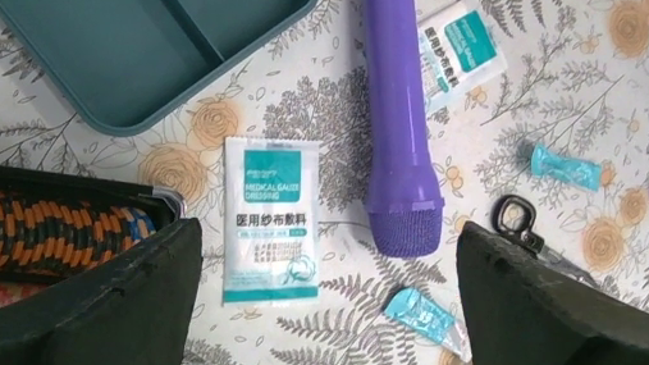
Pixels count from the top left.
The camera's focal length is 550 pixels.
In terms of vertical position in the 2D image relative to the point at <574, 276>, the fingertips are further up.
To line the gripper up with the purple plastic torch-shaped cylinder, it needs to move 0.044 metres to the right.
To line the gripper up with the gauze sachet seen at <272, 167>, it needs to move 0.035 metres to the left.
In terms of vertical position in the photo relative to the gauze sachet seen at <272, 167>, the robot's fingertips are further down.
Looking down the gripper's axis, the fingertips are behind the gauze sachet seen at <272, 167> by 0.135 metres.
